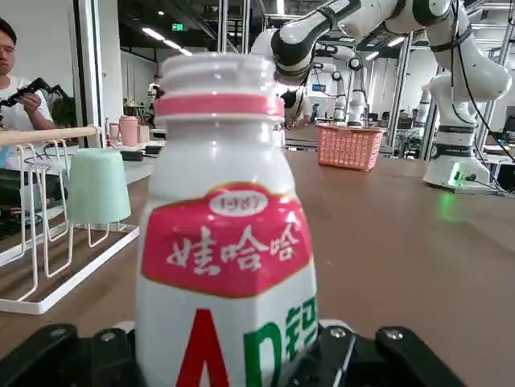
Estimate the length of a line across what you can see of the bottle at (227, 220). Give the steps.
Physical span: about 4.4 cm
Endpoints: (142, 220), (305, 220)
Span in pixels = 305 - 142 = 163 px
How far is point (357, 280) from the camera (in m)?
0.441
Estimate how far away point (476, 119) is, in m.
1.035
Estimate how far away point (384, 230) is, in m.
0.642
